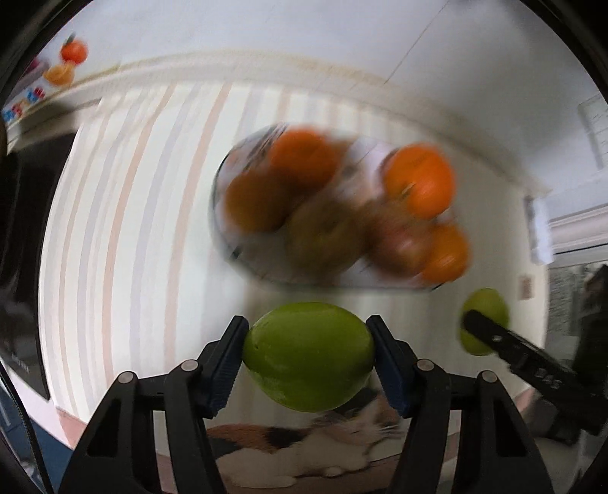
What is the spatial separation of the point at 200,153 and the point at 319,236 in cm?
17.1

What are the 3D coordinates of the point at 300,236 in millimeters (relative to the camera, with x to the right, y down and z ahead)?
(-4, -17, 177)

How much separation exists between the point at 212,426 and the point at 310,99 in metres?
0.42

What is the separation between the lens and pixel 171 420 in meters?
0.04

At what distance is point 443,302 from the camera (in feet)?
0.89

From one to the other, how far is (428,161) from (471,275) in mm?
204

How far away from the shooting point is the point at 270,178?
182 millimetres

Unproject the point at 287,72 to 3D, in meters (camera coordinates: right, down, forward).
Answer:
(-0.024, -0.238, 0.228)

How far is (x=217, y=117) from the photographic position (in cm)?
23.4

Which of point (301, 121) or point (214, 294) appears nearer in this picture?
point (214, 294)

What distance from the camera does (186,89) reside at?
228 millimetres

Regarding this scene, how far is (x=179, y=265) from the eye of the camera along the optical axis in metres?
0.21

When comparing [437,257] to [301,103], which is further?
[301,103]

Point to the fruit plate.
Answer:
(227, 251)

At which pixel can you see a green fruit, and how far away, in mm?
(308, 357), 85 mm

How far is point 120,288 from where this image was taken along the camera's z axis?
18.8 centimetres

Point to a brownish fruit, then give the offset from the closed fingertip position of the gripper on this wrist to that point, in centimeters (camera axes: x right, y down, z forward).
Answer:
(323, 235), offset (1.4, -5.2, 4.6)

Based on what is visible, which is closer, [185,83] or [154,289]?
[154,289]

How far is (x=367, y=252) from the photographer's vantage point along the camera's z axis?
7.86 inches

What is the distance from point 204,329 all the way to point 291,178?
0.537 feet
